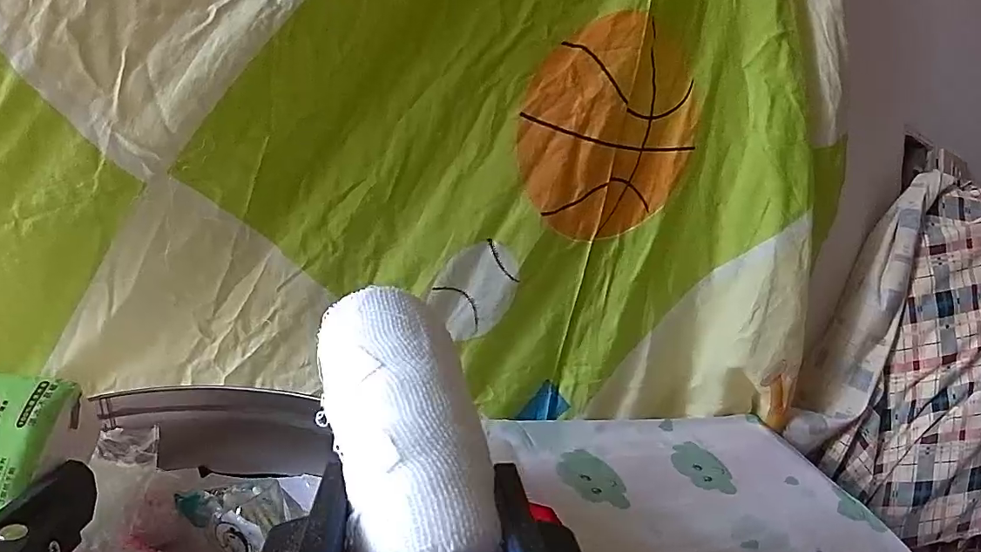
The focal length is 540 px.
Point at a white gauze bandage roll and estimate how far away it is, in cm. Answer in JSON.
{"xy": [398, 407], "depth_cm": 11.3}
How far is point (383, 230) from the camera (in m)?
0.347
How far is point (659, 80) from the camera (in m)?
0.311
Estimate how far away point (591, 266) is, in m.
0.361
